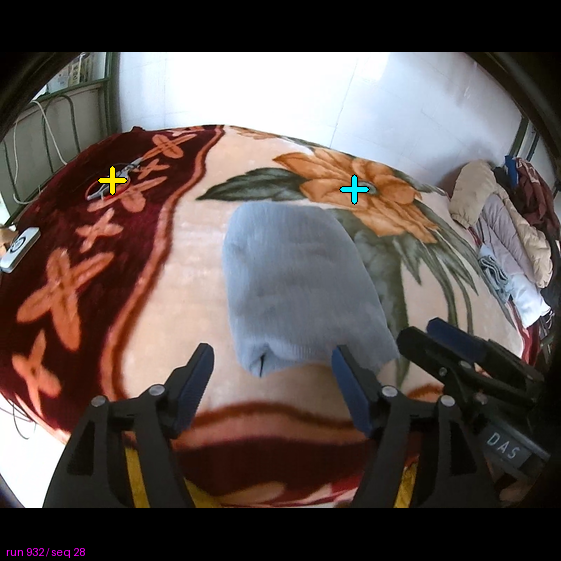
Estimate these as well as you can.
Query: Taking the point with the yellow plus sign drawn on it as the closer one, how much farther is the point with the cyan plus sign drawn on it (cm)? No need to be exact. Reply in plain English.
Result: 15 cm.
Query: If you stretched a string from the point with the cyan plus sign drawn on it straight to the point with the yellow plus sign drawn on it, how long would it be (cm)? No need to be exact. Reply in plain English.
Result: roughly 59 cm
